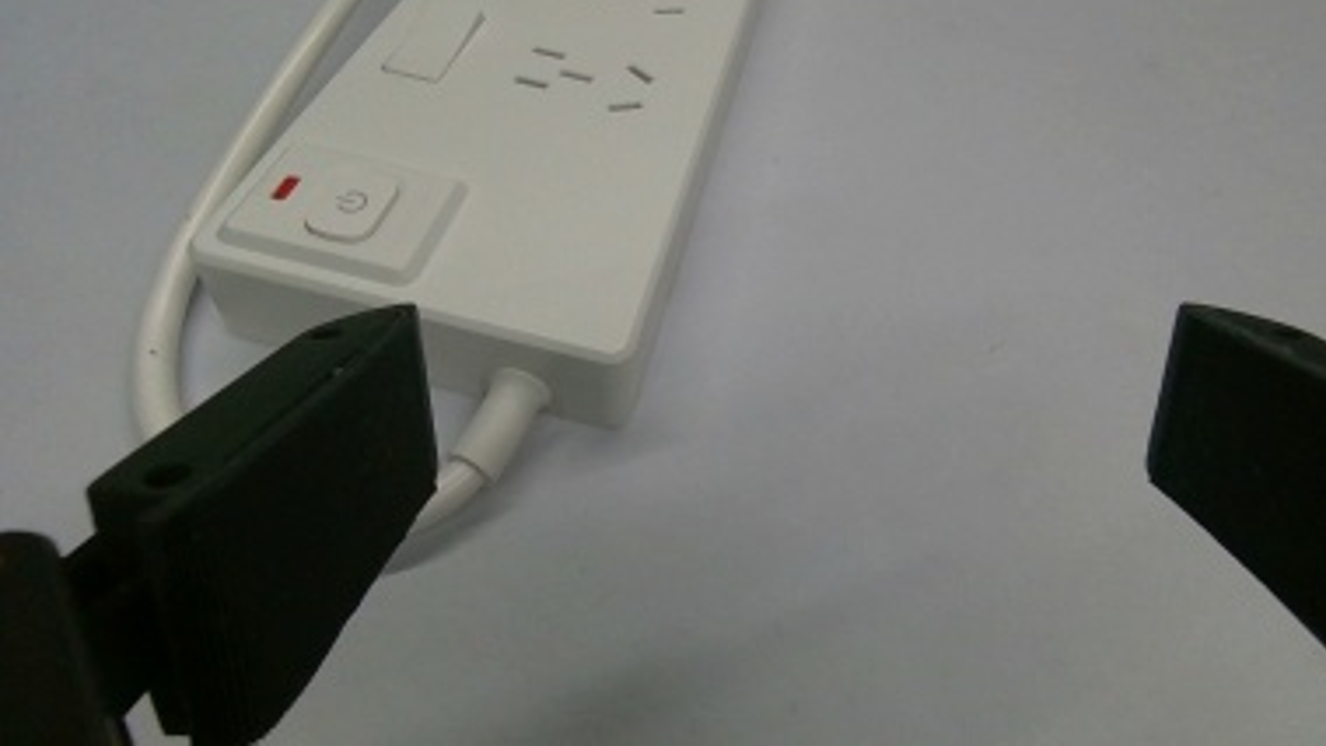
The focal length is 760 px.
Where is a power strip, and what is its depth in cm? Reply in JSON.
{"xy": [470, 187], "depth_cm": 16.0}
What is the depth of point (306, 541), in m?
0.07
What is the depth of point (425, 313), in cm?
14.1
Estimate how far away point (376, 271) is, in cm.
14.2
